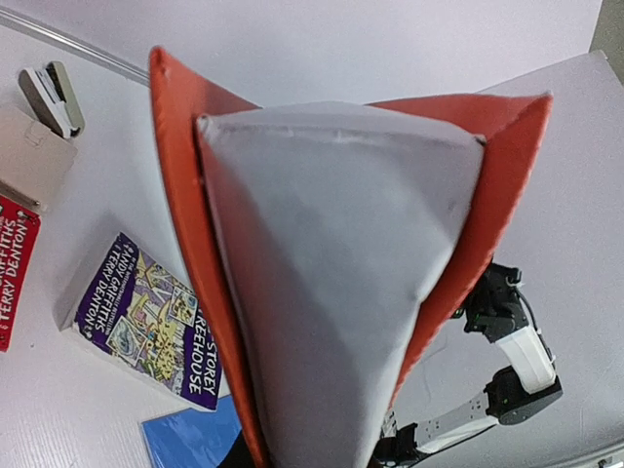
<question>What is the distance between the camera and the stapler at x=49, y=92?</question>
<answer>11.0 in</answer>
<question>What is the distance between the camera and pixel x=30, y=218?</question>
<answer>9.4 in</answer>
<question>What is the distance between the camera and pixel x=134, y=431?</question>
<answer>10.8 in</answer>
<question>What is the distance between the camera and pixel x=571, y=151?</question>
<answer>25.6 in</answer>
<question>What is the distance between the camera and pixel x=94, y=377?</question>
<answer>10.3 in</answer>
